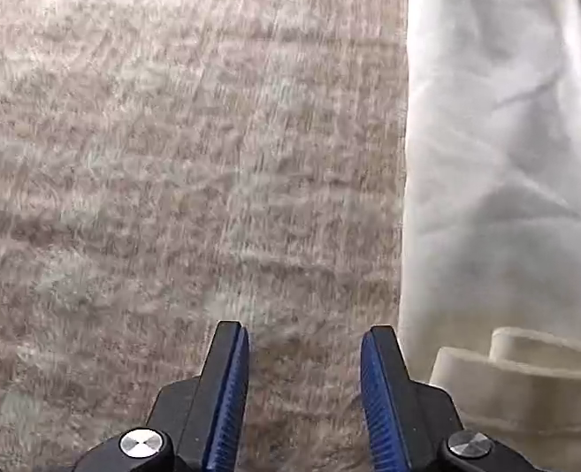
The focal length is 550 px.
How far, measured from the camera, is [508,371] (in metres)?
0.125

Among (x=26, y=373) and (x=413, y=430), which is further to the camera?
(x=26, y=373)

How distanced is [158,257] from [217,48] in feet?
0.272

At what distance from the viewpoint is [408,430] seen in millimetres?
84

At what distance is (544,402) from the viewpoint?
4.83 inches

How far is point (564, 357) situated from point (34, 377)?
0.454 feet

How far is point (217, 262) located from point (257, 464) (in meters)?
0.055

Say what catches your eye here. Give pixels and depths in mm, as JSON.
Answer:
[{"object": "garment", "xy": [563, 174], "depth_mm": 166}, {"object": "blanket", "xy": [32, 174], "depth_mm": 155}]

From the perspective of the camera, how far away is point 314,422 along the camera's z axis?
12.9 cm

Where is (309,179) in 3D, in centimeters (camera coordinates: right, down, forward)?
(0.6, -1.7, 16.2)

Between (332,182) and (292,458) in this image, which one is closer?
(292,458)

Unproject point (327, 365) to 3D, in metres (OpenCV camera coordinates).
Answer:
(0.009, 0.033, 0.136)

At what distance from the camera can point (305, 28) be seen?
0.635ft

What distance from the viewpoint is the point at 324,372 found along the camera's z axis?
135mm

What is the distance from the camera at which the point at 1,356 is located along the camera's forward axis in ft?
0.420

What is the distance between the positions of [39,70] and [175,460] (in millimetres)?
153

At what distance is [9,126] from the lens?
16.2 cm

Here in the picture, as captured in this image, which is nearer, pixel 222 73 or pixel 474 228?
pixel 474 228
